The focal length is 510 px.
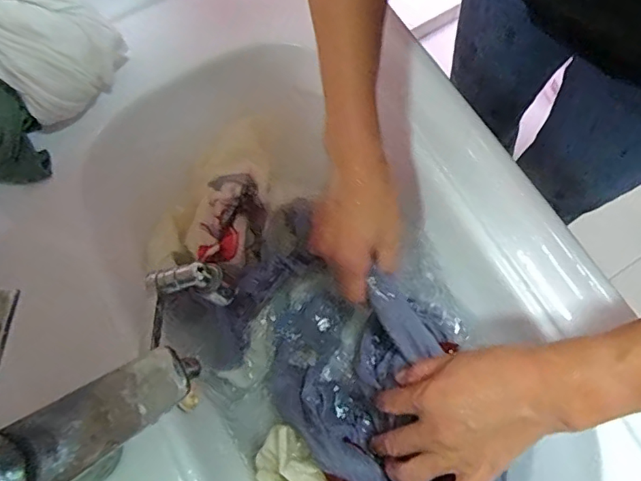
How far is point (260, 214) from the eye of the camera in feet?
1.722

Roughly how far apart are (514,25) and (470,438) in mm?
450

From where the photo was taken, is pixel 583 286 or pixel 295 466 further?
pixel 295 466

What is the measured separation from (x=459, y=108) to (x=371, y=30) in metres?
0.115

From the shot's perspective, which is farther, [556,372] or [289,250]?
[289,250]

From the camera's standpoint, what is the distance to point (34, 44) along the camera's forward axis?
444 millimetres

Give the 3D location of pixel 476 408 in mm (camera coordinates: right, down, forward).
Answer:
(110, 116, 368)

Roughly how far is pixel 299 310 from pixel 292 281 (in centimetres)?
2.8

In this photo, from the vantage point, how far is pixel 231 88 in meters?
0.522

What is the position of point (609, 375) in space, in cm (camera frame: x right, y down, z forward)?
(17.9, 8.2, 31.9)

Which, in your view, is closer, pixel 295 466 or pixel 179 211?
pixel 295 466

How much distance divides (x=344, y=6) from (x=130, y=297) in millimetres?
330

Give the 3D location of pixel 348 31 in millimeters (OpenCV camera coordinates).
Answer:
(22, -164, 384)

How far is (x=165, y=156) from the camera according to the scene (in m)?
0.517

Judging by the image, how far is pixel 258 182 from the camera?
20.58 inches

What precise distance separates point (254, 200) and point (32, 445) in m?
0.285

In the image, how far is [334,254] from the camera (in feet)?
1.431

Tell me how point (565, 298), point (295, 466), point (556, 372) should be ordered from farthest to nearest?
point (295, 466)
point (565, 298)
point (556, 372)

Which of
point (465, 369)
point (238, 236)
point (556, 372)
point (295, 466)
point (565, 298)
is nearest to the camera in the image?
point (556, 372)

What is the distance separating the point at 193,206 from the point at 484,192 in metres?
0.288

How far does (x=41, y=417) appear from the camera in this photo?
11.94 inches

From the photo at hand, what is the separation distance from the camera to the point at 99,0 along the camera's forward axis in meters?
0.481

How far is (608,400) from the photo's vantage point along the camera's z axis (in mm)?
323
